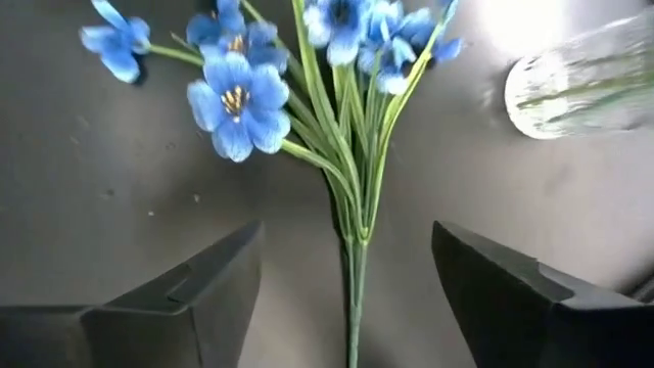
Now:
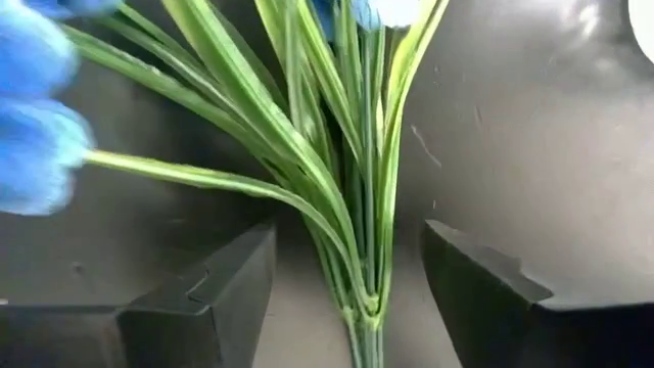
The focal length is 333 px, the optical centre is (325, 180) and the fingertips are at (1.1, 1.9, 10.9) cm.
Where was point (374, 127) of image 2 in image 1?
[376, 140]
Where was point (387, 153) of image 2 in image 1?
[380, 156]
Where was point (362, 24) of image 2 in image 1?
[377, 88]
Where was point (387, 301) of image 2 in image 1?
[372, 233]
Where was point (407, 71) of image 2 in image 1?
[394, 114]
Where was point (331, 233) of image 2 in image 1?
[347, 190]
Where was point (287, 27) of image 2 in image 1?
[345, 87]
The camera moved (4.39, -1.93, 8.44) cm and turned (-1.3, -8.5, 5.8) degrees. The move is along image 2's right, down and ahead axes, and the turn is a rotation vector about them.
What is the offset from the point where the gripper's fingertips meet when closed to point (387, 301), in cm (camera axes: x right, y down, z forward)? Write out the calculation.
Match in image 1: (372, 233)
Lens distortion: small
Without the rotation = (372, 233) rotated by (1.3, 8.5, -5.8) degrees = (429, 219)
Parallax in y = 219 − 301 = -82 px
Pixels from centre = 219 − 180 = 39 px
Depth = (focal length × move down − pixels from centre × move ahead) / parallax = (333 × (-1.93) − 39 × 8.44) / (-82) = (-642.69 − 329.16) / (-82) = -971.85 / (-82) = 11.9 cm
Right of the camera = (x − centre x) × depth / focal length = (387 − 325) × 11.9 / 333 = 2.2 cm
Down from the camera = (y − centre y) × depth / focal length = (301 − 180) × 11.9 / 333 = 4.3 cm
Offset = (right, down, depth) − fingertips = (2.2, 4.3, 11.9) − (1.1, 1.9, 10.9) = (1.1, 2.4, 1.0) cm
Between the fingers? no
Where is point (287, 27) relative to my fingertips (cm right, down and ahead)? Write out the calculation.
Match in image 1: (345, 87)
Lens distortion: small
Without the rotation = (345, 87) rotated by (1.3, 8.5, -5.8) degrees = (385, 73)
Parallax in x = 385 − 287 = 98 px
Pixels from centre = 385 − 325 = 60 px
Depth = (focal length × move right − pixels from centre × move ahead) / parallax = (333 × 4.39 − 60 × 8.44) / 98 = (1461.87 − 506.4) / 98 = 955.47 / 98 = 9.7 cm
Right of the camera = (x − centre x) × depth / focal length = (287 − 325) × 9.7 / 333 = -1.1 cm
Down from the camera = (y − centre y) × depth / focal length = (27 − 180) × 9.7 / 333 = -4.5 cm
Offset = (right, down, depth) − fingertips = (-1.1, -4.5, 9.7) − (1.1, 1.9, 10.9) = (-2.2, -6.4, -1.2) cm
Between the fingers? no
